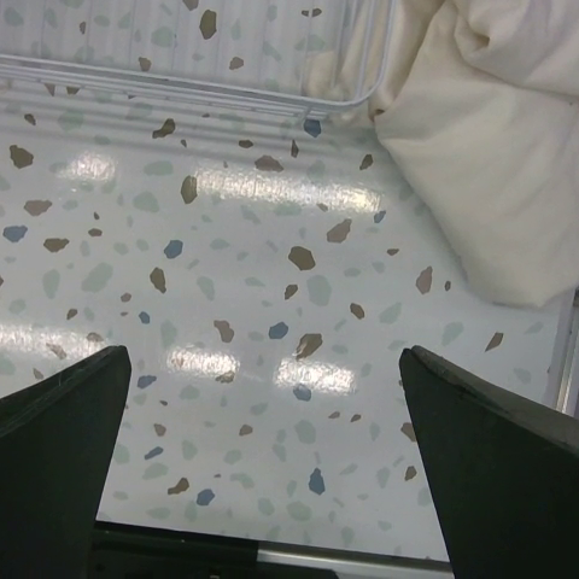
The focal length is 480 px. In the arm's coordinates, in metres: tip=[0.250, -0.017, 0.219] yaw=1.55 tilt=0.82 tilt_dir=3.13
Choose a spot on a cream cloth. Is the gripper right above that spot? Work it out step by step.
Cream cloth: at (506, 113)
Spot straight below the gripper: (268, 304)
Error right in the picture: about 0.144 m
Error up in the picture: about 0.122 m
Picture right, in the arm's axes = (cos(yaw), sin(yaw)) = (cos(1.55), sin(1.55)) = (0.021, 1.000)
Picture up, in the arm's axes = (-sin(yaw), cos(yaw)) = (-1.000, 0.021)
Move = error right * picture right + error up * picture up = 0.144 * (0.021, 1.000) + 0.122 * (-1.000, 0.021) = (-0.119, 0.147) m
Goal = tip + move = (0.250, -0.017) + (-0.119, 0.147) = (0.131, 0.130) m
Length of the move = sqrt((-0.119)^2 + 0.147^2) = 0.189 m
Lined up (within 0.02 m)? 0.189 >= 0.02, so no
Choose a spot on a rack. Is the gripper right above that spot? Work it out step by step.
Rack: at (235, 53)
Spot straight below the gripper: (268, 304)
Error right in the picture: about -0.024 m
Error up in the picture: about 0.185 m
Picture right, in the arm's axes = (cos(yaw), sin(yaw)) = (cos(1.55), sin(1.55)) = (0.021, 1.000)
Picture up, in the arm's axes = (-sin(yaw), cos(yaw)) = (-1.000, 0.021)
Move = error right * picture right + error up * picture up = -0.024 * (0.021, 1.000) + 0.185 * (-1.000, 0.021) = (-0.186, -0.020) m
Goal = tip + move = (0.250, -0.017) + (-0.186, -0.020) = (0.064, -0.037) m
Length of the move = sqrt((-0.186)^2 + (-0.020)^2) = 0.187 m
Lined up (within 0.02 m)? 0.187 >= 0.02, so no
